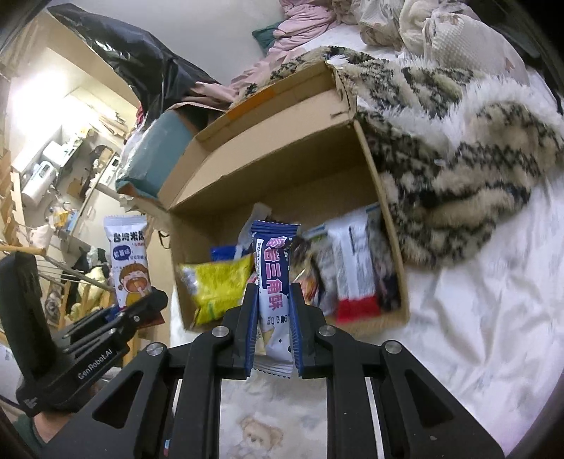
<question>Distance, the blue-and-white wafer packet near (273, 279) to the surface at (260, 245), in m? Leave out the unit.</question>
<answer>0.020</answer>
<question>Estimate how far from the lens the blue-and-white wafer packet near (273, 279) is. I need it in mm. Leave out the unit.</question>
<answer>113</answer>
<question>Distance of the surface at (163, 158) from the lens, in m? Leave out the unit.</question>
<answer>0.639</answer>
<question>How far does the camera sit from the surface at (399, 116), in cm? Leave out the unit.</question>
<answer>20.7</answer>
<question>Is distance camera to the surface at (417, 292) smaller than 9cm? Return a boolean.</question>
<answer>False</answer>
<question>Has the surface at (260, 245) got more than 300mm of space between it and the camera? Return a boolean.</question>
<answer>False</answer>
